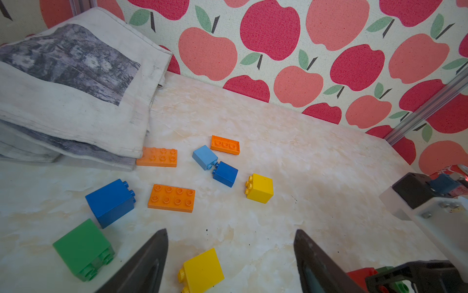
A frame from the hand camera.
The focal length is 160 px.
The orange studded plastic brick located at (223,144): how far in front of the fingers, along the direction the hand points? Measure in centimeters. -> 25.3
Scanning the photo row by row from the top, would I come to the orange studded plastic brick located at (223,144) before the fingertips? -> yes
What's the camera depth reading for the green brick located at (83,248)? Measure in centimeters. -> 16.3
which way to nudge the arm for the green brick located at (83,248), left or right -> left
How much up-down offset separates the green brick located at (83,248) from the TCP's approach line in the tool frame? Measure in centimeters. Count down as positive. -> 7.3
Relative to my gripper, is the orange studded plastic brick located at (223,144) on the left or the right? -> left
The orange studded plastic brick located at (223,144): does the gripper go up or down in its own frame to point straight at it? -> down
